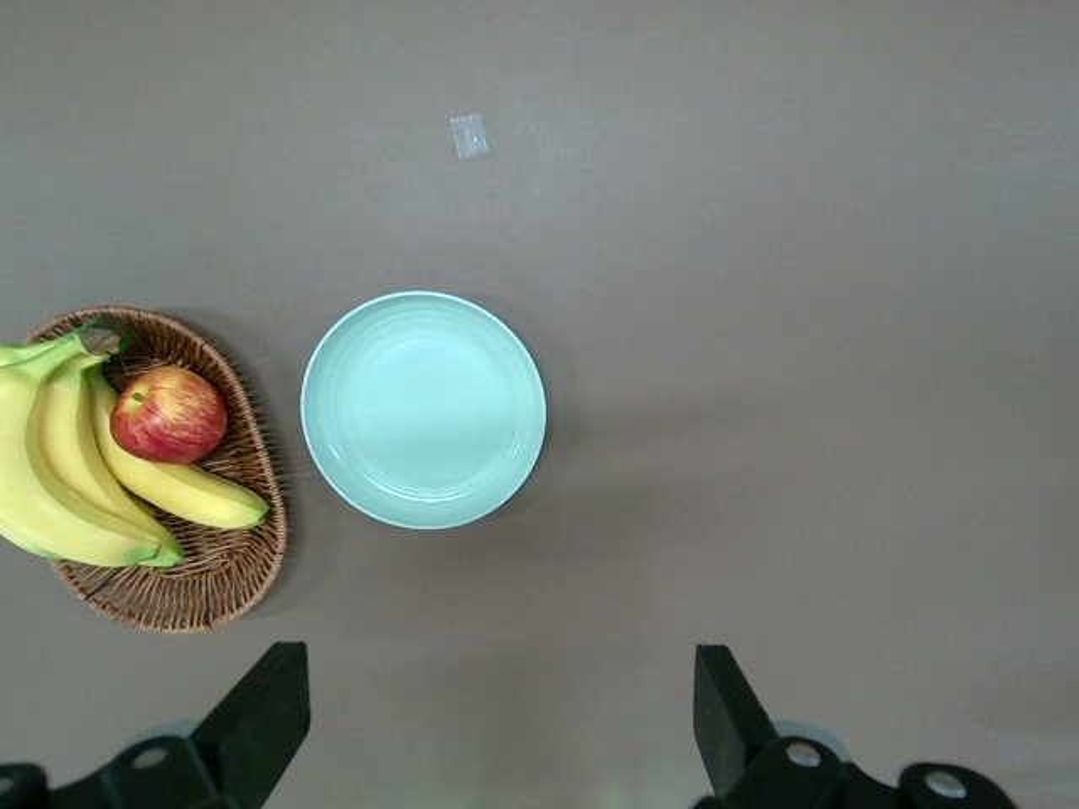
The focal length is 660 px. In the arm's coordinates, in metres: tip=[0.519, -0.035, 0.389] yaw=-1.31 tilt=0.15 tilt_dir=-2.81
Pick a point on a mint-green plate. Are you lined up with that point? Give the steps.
Mint-green plate: at (424, 410)
Going straight down, the gripper lands at: (526, 380)
Offset right in the picture: about -0.087 m
Offset up in the picture: about -0.026 m
Picture right, in the arm's axes = (cos(yaw), sin(yaw)) = (cos(-1.31), sin(-1.31)) = (0.258, -0.966)
Picture up, in the arm's axes = (-sin(yaw), cos(yaw)) = (0.966, 0.258)
Move = offset right * picture right + offset up * picture up = -0.087 * (0.258, -0.966) + (-0.026) * (0.966, 0.258) = (-0.048, 0.077) m
New position = tip + move = (0.519, -0.035) + (-0.048, 0.077) = (0.471, 0.042) m
Distance to move = sqrt((-0.048)^2 + 0.077^2) = 0.091 m
Lined up (within 0.02 m)? 0.091 >= 0.02, so no
